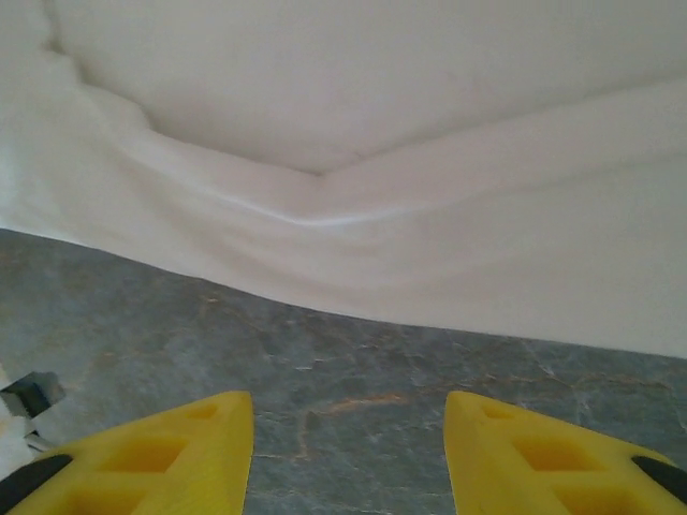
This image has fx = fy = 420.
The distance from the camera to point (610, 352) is 156 mm.
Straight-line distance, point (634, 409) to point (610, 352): 26 mm.
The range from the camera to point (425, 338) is 194 mm.
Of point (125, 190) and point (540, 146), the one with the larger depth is point (125, 190).
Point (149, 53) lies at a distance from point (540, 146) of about 188 mm.
